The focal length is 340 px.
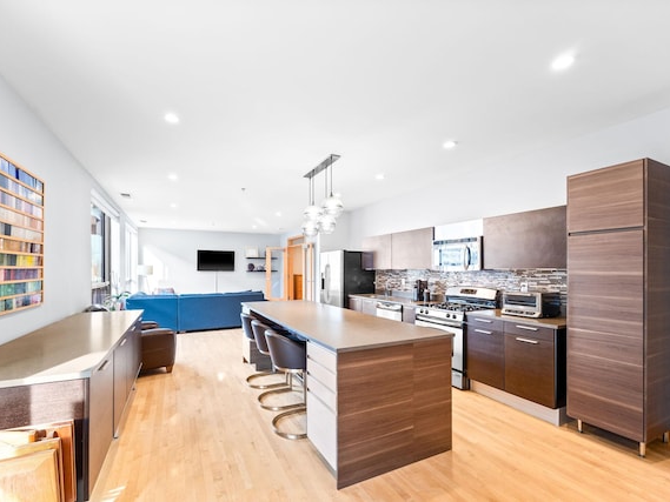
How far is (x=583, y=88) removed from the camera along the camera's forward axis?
238 cm

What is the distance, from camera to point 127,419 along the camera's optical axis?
9.87 feet

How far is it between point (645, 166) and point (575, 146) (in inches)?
40.6

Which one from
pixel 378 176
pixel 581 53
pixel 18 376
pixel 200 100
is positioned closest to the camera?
pixel 18 376

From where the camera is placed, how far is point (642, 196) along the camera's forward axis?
2423 millimetres

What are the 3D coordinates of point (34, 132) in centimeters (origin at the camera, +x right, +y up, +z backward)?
(-242, 96, -275)

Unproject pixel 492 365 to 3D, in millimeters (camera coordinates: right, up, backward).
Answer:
(1588, -1148, -3415)

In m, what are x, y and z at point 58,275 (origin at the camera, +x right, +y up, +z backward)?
(-2.61, -0.23, -3.21)

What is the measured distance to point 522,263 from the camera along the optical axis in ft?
11.4

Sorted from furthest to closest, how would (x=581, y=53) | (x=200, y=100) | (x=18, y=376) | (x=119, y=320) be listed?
1. (x=119, y=320)
2. (x=200, y=100)
3. (x=581, y=53)
4. (x=18, y=376)

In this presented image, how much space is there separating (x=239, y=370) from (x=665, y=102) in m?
4.97

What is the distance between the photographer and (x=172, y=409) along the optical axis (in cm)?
321

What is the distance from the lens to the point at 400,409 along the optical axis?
2.26 m

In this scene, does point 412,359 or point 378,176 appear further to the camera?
point 378,176

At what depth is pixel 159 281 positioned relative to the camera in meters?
10.4

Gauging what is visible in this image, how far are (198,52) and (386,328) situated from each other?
2244 mm

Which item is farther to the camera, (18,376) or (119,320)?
(119,320)

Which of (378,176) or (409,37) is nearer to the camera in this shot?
(409,37)

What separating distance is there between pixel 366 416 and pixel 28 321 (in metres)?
2.63

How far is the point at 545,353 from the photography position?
116 inches

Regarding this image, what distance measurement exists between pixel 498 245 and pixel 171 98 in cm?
342

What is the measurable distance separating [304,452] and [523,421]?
196cm

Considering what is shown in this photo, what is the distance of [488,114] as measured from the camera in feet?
9.12
